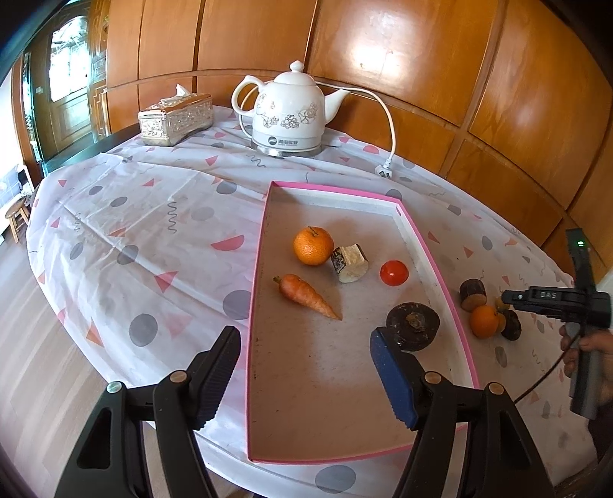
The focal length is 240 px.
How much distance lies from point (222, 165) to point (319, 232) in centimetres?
26.1

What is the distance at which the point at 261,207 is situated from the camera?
301 millimetres

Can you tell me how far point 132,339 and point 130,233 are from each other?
5.77 inches

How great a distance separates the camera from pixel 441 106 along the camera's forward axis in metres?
0.355

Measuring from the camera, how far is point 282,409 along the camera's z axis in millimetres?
147

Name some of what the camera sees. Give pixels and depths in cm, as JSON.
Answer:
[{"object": "carrot", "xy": [306, 295], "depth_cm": 19.9}, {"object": "dark round fruit", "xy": [413, 325], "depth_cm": 18.2}, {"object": "pale chunk", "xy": [349, 262], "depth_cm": 21.3}, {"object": "tomato", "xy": [394, 272], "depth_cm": 22.6}]

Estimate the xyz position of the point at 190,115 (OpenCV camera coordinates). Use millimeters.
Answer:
(-271, -360, 427)

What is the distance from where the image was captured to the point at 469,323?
0.229 m

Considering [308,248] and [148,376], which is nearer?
[148,376]

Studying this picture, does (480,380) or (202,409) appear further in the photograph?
(480,380)

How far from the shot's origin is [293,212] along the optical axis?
0.299 meters

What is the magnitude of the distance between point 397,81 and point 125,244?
57.4 centimetres

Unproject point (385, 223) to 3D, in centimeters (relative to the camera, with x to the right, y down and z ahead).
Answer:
(11.5, -6.2, 31.7)

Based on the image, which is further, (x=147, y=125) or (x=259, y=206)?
(x=147, y=125)

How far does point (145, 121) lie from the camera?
379mm

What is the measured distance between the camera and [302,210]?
0.305 metres

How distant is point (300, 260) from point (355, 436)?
0.166 m

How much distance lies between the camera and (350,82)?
0.403 meters
